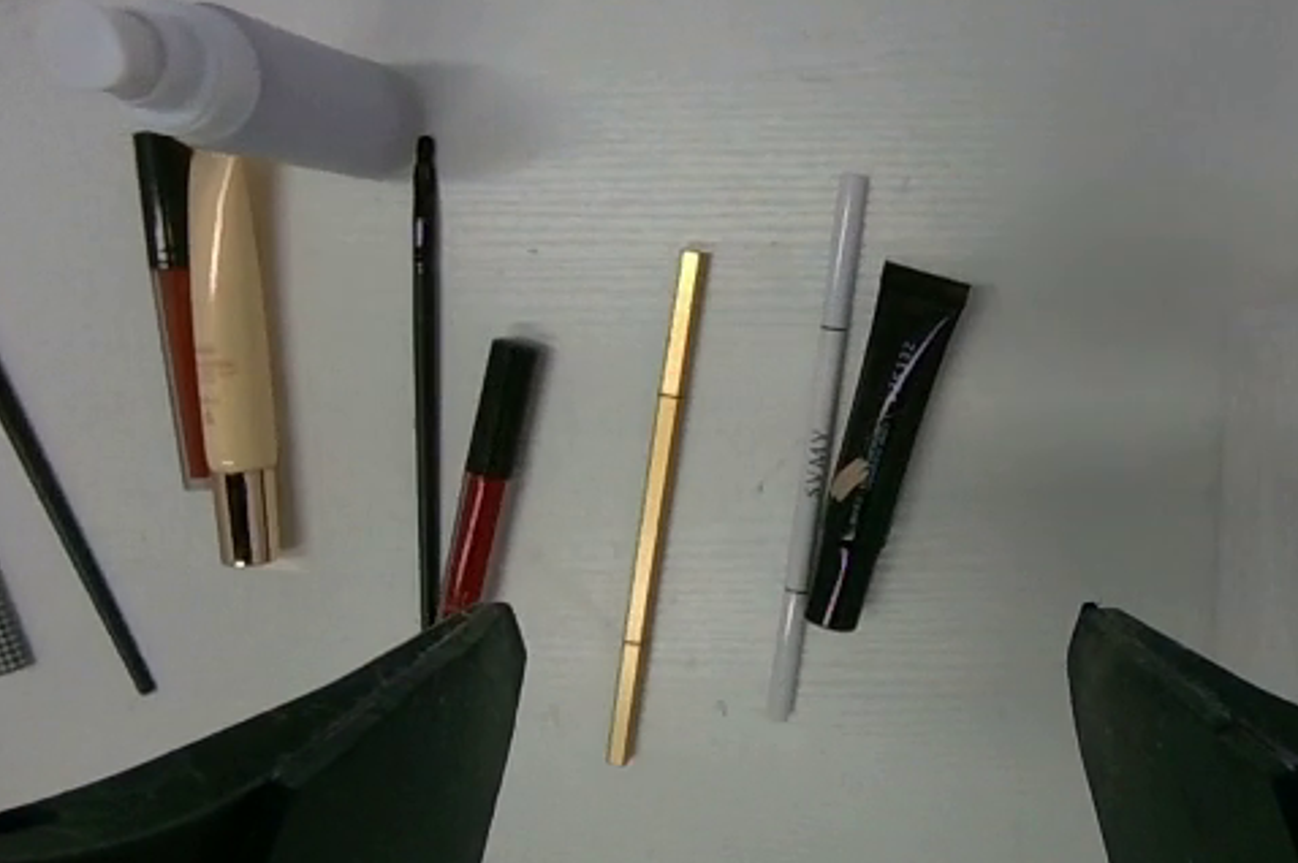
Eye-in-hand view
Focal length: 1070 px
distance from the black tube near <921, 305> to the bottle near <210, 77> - 0.17 m
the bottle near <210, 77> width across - 0.03 m
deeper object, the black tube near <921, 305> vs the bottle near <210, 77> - The black tube
